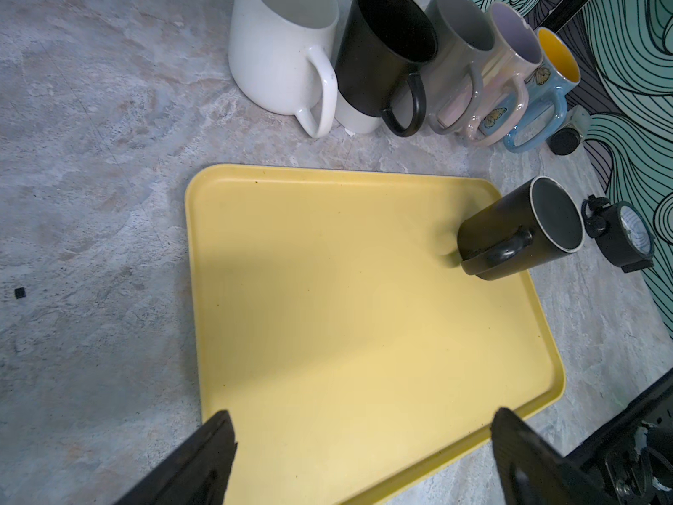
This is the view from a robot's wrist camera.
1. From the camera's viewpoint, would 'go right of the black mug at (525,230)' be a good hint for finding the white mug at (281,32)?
no
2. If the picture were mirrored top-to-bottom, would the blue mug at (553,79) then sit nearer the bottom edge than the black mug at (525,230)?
yes
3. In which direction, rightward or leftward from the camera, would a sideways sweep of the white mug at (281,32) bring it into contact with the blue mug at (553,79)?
rightward
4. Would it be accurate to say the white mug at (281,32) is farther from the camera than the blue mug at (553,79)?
no
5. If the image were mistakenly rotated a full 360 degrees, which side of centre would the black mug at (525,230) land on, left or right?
right
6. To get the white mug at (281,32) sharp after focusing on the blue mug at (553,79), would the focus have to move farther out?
no
